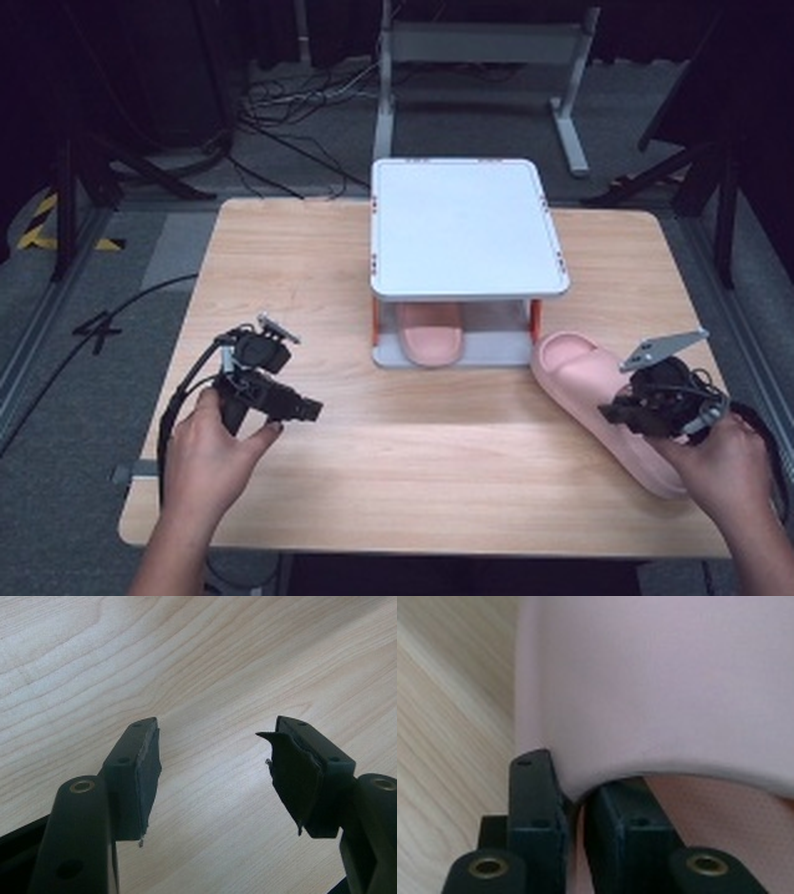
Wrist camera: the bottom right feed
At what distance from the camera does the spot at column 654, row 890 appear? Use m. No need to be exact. 0.08 m
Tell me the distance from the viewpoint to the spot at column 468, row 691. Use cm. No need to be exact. 18 cm
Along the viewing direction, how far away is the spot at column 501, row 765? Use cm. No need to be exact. 18 cm
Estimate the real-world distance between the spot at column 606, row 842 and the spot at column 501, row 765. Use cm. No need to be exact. 10 cm
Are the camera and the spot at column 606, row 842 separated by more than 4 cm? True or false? true
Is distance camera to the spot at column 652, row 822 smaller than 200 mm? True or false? true
